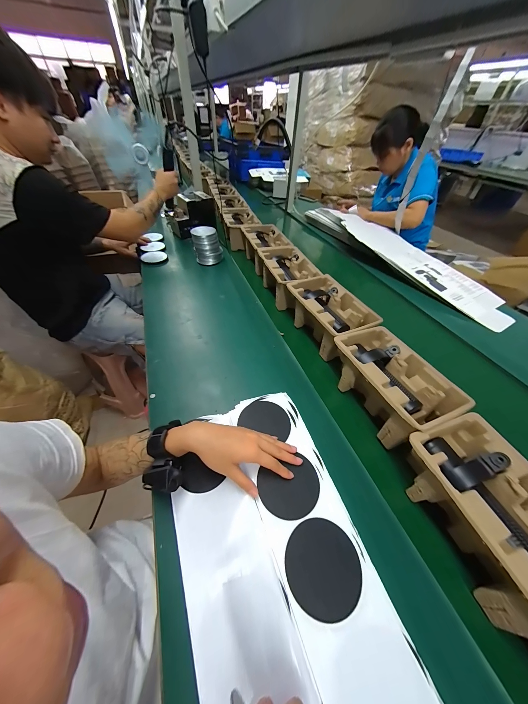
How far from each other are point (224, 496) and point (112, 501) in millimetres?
475

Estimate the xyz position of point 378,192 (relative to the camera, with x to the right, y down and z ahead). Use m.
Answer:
(0.630, -0.878, 1.249)

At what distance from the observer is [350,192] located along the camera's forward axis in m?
1.838

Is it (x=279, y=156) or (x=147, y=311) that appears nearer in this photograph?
(x=147, y=311)

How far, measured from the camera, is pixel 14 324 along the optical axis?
2.850 feet

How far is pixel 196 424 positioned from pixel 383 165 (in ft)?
4.758

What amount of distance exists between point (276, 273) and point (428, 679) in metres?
0.721

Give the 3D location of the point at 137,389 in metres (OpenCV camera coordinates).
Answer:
(-0.644, 0.190, 1.152)

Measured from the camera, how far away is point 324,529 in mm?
314

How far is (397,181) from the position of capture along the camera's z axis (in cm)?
110.8

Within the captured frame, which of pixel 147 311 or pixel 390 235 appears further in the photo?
pixel 390 235

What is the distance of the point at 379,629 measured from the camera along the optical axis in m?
0.254

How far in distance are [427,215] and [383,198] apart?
0.242 meters

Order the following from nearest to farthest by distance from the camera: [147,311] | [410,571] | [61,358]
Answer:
1. [410,571]
2. [147,311]
3. [61,358]

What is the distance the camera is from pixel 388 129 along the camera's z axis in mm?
1002

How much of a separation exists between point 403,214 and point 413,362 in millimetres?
939

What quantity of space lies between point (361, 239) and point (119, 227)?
0.933 m

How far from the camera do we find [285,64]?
1023 mm

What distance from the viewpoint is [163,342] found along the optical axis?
1.950 feet

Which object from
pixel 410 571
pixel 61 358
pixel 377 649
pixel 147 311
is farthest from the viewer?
pixel 61 358

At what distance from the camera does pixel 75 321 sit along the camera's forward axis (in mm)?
821

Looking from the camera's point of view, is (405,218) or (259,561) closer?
(259,561)

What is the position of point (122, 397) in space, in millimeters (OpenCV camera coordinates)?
(-720, 231, 1151)
